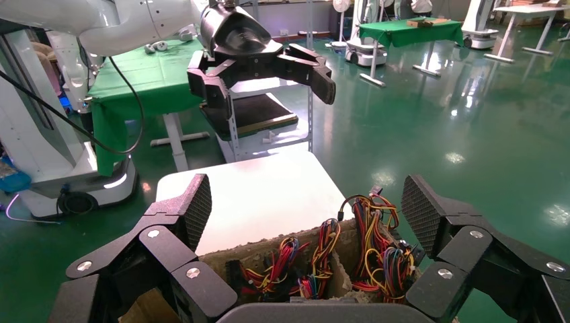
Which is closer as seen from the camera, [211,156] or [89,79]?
[89,79]

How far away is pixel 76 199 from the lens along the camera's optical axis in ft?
5.561

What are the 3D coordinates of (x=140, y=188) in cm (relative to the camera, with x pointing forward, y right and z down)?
(202.7, -101.9, 16.1)

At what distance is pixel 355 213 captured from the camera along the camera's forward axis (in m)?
0.469

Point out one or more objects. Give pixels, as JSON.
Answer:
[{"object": "boxed wires", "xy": [380, 245]}]

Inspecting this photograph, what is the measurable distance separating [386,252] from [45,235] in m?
2.040

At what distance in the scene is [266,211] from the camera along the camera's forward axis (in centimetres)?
89.7

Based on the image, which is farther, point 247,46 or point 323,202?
point 323,202

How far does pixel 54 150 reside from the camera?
159.7 centimetres

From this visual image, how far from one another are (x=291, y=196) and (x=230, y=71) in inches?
27.23

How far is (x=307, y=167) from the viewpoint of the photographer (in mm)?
1091

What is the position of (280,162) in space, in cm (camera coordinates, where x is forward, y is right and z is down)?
(112.3, -2.4, -0.9)

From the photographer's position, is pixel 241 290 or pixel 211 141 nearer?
pixel 241 290

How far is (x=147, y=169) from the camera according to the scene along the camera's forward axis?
7.274ft

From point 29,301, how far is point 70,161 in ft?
2.452

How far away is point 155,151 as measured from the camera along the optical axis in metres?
2.447

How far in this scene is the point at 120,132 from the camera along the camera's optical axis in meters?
1.430

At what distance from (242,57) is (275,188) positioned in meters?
0.706
